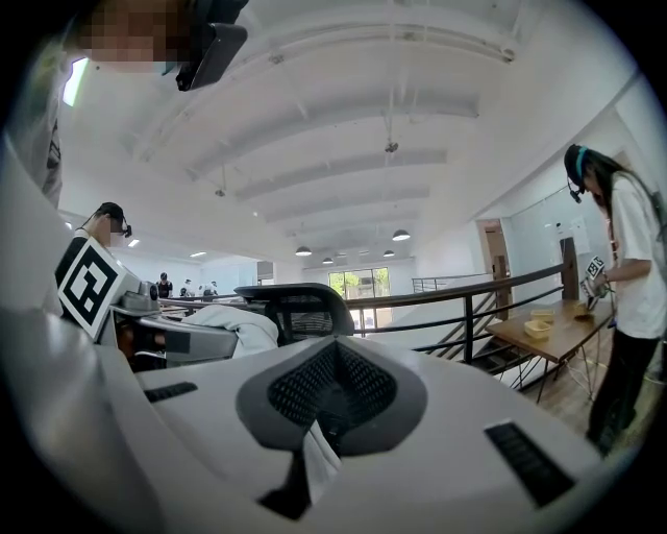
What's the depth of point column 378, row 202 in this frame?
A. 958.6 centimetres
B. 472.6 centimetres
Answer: B
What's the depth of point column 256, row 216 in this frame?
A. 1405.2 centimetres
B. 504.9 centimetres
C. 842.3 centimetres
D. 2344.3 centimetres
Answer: B
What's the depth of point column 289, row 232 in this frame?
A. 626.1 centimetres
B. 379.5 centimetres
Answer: A
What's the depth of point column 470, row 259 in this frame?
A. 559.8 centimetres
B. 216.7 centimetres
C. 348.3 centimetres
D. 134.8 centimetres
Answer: C
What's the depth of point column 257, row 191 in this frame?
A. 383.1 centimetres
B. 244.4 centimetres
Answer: A
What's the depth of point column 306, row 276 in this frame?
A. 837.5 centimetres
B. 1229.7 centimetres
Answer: A
